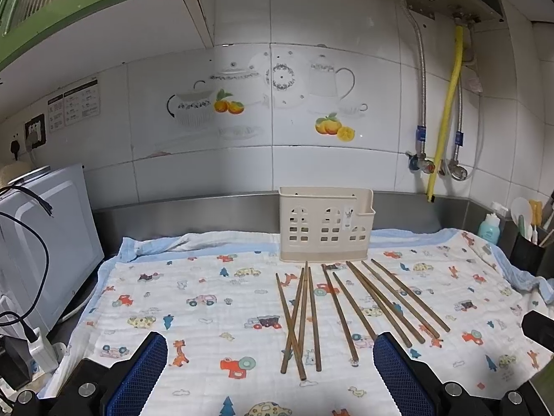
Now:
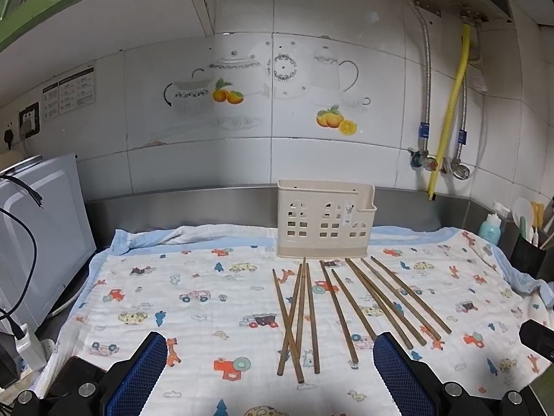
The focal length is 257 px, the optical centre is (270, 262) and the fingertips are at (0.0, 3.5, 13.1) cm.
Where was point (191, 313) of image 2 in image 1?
[197, 316]
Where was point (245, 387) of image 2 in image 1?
[250, 384]
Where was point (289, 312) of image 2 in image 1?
[292, 314]
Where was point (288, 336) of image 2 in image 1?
[291, 336]
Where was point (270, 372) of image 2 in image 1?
[274, 371]
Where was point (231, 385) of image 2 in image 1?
[237, 383]
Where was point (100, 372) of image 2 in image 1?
[105, 373]
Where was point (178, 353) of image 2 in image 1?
[186, 354]
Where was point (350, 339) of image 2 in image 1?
[350, 339]
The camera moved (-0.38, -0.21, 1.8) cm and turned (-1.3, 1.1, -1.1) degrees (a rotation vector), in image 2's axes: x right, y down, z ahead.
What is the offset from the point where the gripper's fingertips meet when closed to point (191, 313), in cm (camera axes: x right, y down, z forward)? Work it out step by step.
In image 1: (197, 316)
Lens distortion: small
Corrected for the turn = (197, 316) rotated by (1.3, -1.1, 1.1) degrees = (191, 309)
Parallax in y = 309 - 313 = -4 px, too small to triangulate
Depth ~ 36.8 cm
Right of the camera ~ -11.9 cm
Down from the camera ~ 7.8 cm
From the fingertips = (right, down, depth) - fingertips = (-11.9, 7.8, 36.8) - (0.0, 3.5, 13.1) = (-11.9, 4.3, 23.7) cm
Between the fingers? no
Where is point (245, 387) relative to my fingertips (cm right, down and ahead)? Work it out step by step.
In image 1: (250, 384)
Lens distortion: large, but it mostly cancels out here
Corrected for the turn = (250, 384) rotated by (1.3, -1.1, 1.1) degrees = (243, 377)
Parallax in y = 377 - 387 = -10 px
Pixels from centre = 377 - 262 = 115 px
Depth = (focal length * move down - pixels from centre * move ahead) / parallax = (257 * (-0.21) - 115 * 1.8) / (-10) = (-53.97 - 207) / (-10) = -260.97 / (-10) = 26.1 cm
Right of the camera ~ -2.8 cm
Down from the camera ~ 13.9 cm
From the fingertips = (right, down, depth) - fingertips = (-2.8, 13.9, 26.1) - (0.0, 3.5, 13.1) = (-2.8, 10.4, 13.0) cm
Between the fingers? no
